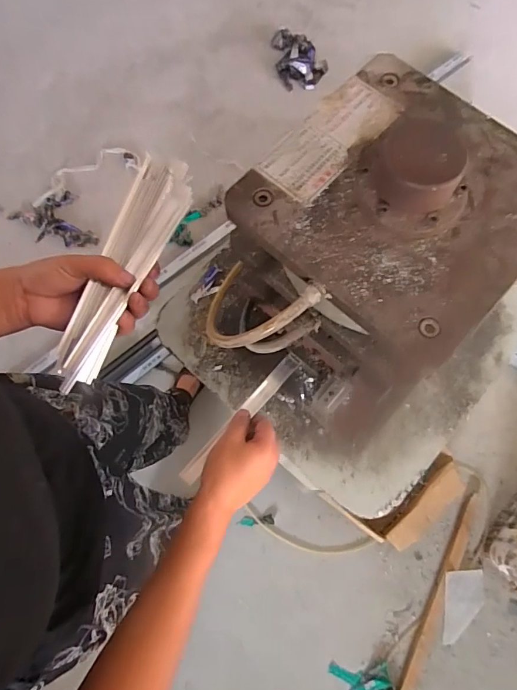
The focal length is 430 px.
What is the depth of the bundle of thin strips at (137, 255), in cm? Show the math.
Edges: (173, 163), (68, 392)
Actual size ≈ 25.2 cm
Size in pixels = √((173 - 68)² + (392 - 163)²) = 252 px
Depth = focal length · actual size / size in pixels = 430 · 25.2 / 252 = 43.0 cm
